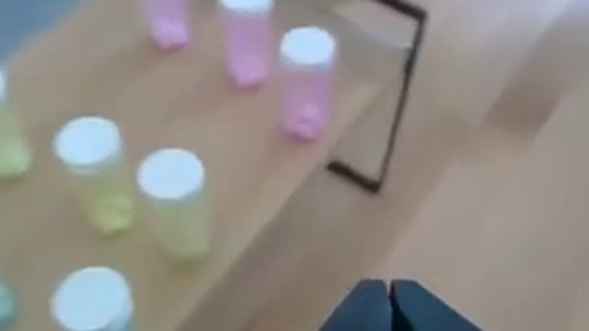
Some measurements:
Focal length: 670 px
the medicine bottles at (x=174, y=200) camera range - 10.9 in
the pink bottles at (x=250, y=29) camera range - 14.3 in
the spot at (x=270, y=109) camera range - 15.3 in
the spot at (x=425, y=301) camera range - 3.7 in
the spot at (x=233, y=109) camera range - 15.2 in
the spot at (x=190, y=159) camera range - 11.3 in
